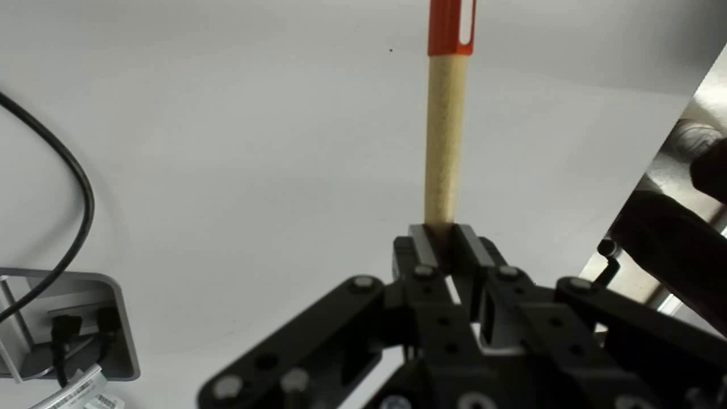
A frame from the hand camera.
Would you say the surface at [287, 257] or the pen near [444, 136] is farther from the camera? The surface at [287, 257]
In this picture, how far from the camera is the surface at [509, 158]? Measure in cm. 31.5 cm
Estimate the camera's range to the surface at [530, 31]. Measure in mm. 263 mm
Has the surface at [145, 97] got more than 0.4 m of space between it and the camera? No
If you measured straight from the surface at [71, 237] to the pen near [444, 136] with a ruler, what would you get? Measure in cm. 30.6 cm
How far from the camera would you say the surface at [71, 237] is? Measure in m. 0.317 m
